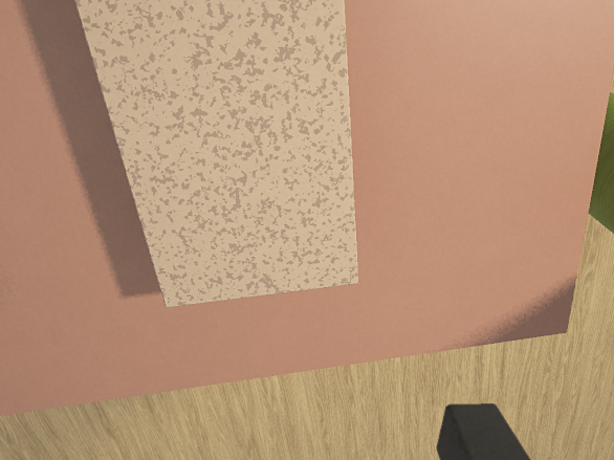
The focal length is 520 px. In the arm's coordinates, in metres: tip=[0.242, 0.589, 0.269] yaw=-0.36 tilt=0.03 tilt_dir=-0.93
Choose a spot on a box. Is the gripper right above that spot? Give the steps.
Box: at (232, 139)
Going straight down, the gripper lands at: (238, 134)
Offset right in the picture ≈ -0.003 m
Offset up in the picture ≈ -0.002 m
Picture right, in the arm's axes = (cos(yaw), sin(yaw)) = (cos(-0.36), sin(-0.36)) = (0.936, -0.352)
Picture up, in the arm's axes = (-sin(yaw), cos(yaw)) = (0.352, 0.936)
Move = offset right × picture right + offset up × picture up = -0.003 × (0.936, -0.352) + (-0.002) × (0.352, 0.936) = (-0.004, -0.001) m
Goal = tip + move = (0.242, 0.589) + (-0.004, -0.001) = (0.238, 0.588) m
Length of the move = √((-0.004)² + (-0.001)²) = 0.004 m
Lined up (within 0.02 m)? 0.004 < 0.02, so yes
